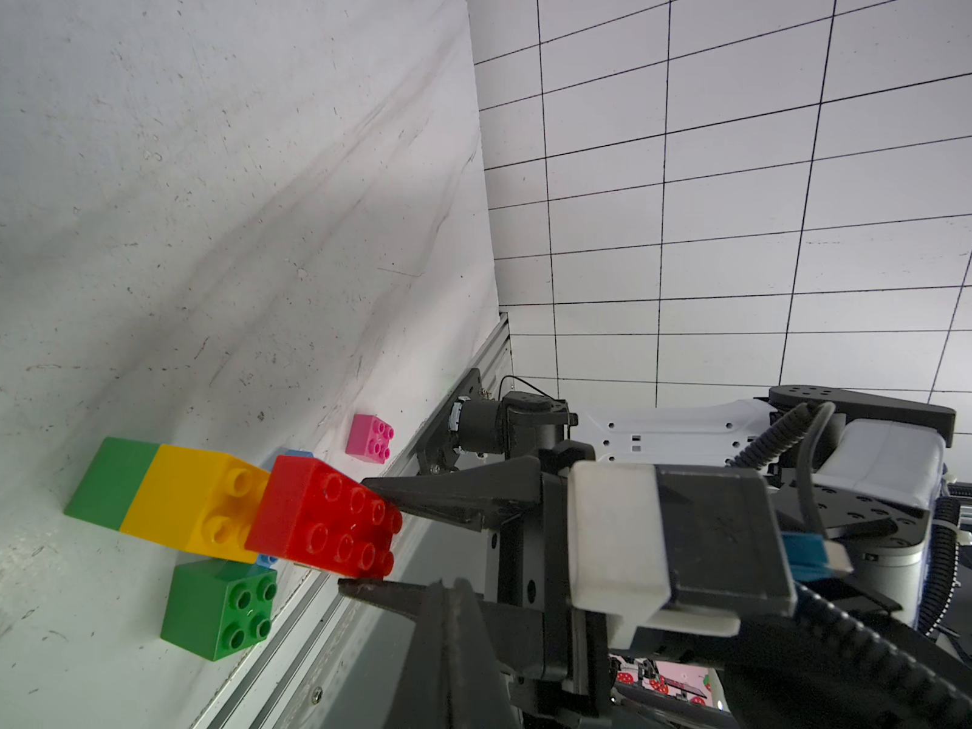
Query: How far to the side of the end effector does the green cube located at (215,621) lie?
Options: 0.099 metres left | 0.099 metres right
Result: 0.099 metres left
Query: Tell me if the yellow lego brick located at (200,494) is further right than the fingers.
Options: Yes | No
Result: No
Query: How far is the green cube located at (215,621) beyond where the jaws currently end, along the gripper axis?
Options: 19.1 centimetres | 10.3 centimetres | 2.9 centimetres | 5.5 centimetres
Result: 5.5 centimetres
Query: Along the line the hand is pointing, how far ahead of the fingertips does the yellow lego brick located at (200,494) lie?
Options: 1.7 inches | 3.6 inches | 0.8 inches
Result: 1.7 inches
